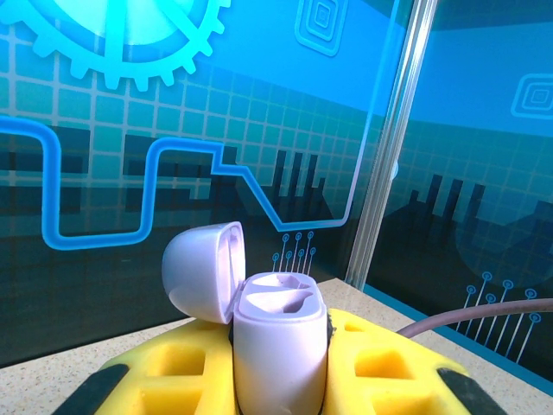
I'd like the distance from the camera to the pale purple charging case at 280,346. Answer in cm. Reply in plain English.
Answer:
The pale purple charging case at 280,346 appears at a camera distance of 6.8 cm.
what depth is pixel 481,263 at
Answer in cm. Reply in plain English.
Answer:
The estimated depth of pixel 481,263 from the camera is 66.6 cm.
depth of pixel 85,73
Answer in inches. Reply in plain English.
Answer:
The estimated depth of pixel 85,73 from the camera is 14.9 in.
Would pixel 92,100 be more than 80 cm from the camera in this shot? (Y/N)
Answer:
N
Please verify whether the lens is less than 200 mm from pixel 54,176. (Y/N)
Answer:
N
